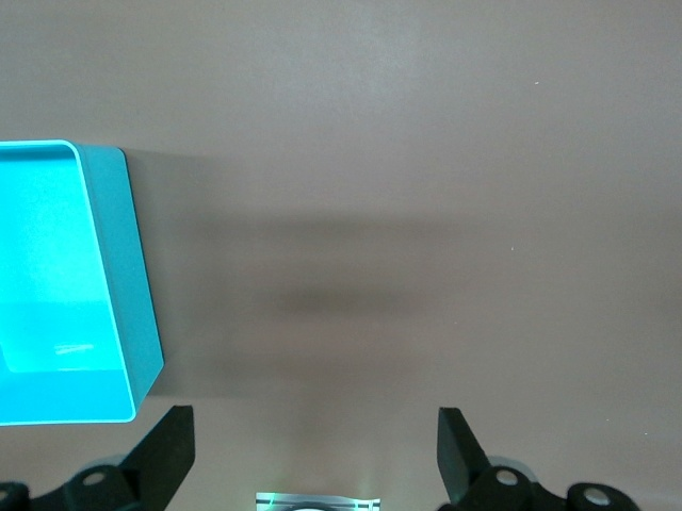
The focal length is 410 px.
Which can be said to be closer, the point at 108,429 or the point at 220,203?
the point at 220,203

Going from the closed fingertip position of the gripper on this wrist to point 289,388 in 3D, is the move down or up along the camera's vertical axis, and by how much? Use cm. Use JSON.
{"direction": "down", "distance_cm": 12.0}

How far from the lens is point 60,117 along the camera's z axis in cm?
48.1

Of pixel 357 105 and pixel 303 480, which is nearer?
pixel 357 105

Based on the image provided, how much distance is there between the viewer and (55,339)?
0.569 m

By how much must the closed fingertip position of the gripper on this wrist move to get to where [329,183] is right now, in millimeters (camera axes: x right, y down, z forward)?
(-7, -154, 334)

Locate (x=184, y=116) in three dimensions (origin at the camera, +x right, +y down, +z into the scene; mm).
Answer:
(-186, -167, 478)

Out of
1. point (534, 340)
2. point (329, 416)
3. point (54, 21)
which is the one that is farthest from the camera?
point (329, 416)

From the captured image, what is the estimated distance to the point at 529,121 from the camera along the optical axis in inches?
18.61

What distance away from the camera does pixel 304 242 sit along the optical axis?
521 mm

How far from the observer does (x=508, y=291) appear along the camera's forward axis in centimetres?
53.6

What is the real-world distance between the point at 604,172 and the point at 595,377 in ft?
0.931

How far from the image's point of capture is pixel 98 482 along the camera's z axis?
0.102m

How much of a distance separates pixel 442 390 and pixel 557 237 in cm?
25.7

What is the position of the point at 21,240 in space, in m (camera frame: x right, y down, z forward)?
(-0.416, -0.026, 0.528)

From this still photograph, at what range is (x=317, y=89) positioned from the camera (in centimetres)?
46.7

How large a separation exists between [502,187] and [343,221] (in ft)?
0.643

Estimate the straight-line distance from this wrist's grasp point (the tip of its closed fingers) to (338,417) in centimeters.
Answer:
46.8

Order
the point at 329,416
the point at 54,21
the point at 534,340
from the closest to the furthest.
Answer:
the point at 54,21 < the point at 534,340 < the point at 329,416

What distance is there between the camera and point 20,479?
0.646 metres

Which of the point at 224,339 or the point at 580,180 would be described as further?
the point at 224,339

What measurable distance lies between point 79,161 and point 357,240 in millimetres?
309

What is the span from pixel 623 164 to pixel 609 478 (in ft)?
1.560

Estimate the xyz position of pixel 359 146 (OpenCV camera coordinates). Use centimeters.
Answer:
(1.8, -13.4, 48.5)

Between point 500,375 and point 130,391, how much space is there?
1.560ft

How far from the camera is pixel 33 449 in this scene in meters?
0.628

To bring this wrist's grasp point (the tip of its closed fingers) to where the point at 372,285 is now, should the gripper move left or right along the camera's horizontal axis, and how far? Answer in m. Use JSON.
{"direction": "right", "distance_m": 0.047}
